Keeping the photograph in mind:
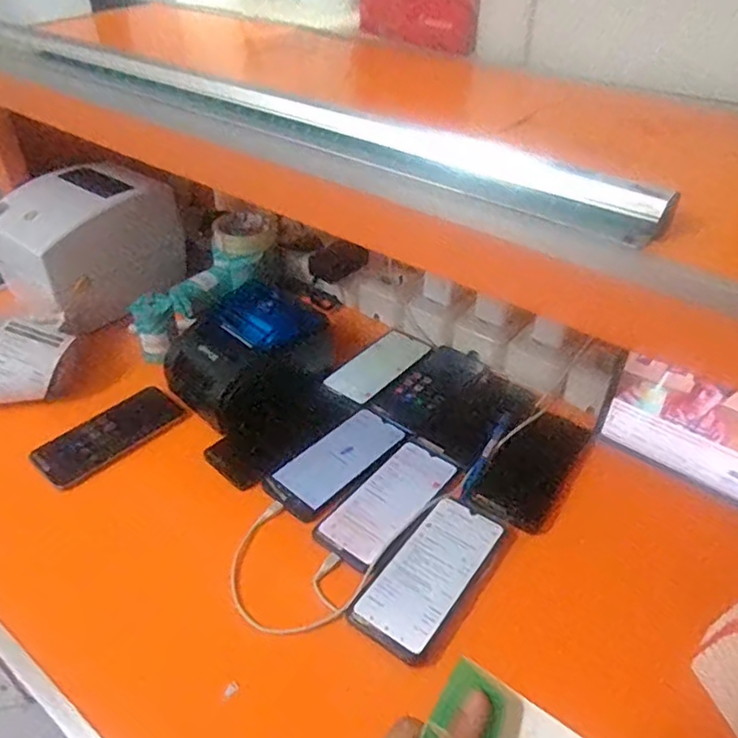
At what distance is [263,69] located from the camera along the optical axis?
1102 mm

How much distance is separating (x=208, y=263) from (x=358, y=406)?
352 mm

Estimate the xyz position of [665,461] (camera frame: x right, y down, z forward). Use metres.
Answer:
(0.321, 0.100, 0.671)

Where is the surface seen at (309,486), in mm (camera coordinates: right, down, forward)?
(-64, 125, 662)

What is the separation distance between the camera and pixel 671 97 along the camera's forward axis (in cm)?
63.5

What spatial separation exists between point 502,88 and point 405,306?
0.30m

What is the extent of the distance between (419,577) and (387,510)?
0.08m

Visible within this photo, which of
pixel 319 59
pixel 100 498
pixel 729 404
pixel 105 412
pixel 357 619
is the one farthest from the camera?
pixel 319 59

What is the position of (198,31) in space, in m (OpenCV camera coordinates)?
(-0.278, -0.551, 1.012)

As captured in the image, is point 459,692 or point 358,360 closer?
point 459,692

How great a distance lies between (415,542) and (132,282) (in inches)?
21.83

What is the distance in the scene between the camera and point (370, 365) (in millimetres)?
799

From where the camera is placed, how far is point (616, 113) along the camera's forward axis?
26.62 inches

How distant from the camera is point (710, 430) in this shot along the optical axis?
0.62 metres

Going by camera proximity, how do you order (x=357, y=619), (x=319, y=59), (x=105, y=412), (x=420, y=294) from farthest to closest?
(x=319, y=59)
(x=420, y=294)
(x=105, y=412)
(x=357, y=619)

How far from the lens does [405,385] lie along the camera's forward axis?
77.2 centimetres

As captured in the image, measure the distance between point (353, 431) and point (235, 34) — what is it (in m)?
0.74

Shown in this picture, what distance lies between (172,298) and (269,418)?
23.6 centimetres

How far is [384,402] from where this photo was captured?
0.76 m

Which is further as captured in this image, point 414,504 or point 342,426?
point 342,426

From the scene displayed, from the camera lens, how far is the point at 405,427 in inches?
28.64

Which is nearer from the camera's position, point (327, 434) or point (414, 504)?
point (414, 504)

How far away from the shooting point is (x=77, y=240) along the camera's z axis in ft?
2.60
